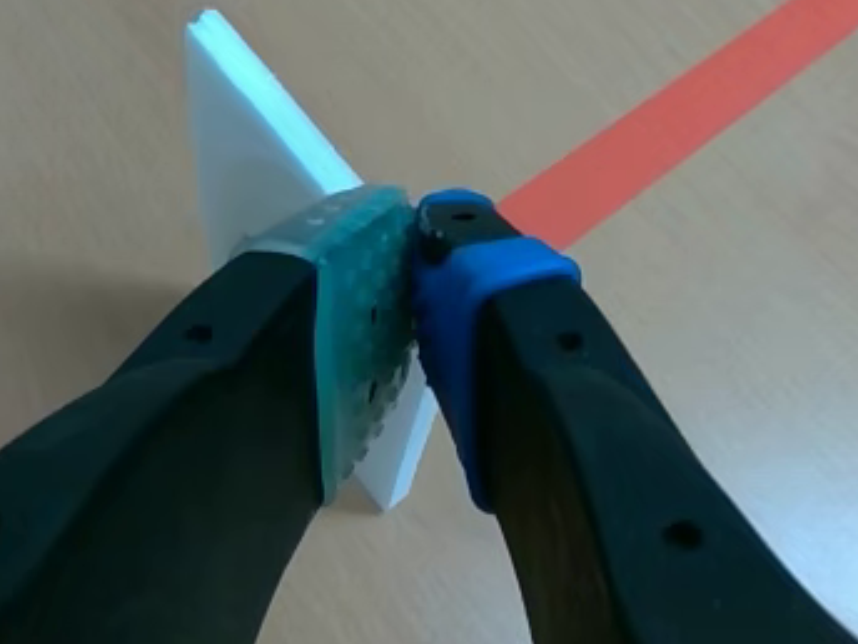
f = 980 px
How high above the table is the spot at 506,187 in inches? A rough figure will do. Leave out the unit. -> 0
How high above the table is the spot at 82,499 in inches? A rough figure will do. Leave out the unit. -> 6
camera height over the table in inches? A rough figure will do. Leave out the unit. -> 9
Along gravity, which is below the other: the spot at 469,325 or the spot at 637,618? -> spot at 469,325
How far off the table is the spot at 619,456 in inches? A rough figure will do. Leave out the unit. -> 6
